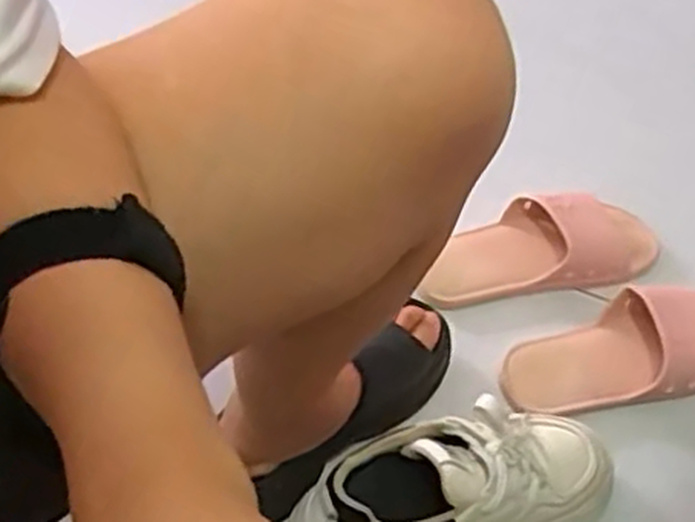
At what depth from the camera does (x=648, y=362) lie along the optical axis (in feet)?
2.491

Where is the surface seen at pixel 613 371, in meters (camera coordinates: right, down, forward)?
(0.231, 0.096, 0.761)

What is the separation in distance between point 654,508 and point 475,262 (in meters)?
0.270

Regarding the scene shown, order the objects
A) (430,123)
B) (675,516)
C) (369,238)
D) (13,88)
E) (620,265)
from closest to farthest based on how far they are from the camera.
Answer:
(13,88) < (430,123) < (369,238) < (675,516) < (620,265)

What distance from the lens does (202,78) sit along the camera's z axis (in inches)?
12.52

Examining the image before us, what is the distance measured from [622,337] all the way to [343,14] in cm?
56.2

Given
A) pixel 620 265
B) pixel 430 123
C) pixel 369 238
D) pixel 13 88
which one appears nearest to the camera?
pixel 13 88

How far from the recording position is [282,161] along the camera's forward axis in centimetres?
31.8

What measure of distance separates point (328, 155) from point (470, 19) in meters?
0.072

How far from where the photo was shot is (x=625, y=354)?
769 mm

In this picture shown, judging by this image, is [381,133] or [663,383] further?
[663,383]

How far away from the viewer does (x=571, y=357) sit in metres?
0.782

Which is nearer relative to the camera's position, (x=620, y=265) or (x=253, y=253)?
(x=253, y=253)

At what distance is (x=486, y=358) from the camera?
791 mm

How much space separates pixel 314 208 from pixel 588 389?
19.86 inches

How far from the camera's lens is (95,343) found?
0.774ft

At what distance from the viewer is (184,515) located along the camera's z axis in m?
0.206

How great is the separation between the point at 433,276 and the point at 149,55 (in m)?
0.533

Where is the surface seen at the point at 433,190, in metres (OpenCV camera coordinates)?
(0.033, -0.027, 0.331)

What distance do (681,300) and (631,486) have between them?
170 millimetres

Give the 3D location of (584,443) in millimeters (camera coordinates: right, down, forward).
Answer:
(186, 143, 690)

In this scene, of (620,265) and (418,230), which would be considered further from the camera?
(620,265)

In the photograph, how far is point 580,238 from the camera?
815 mm
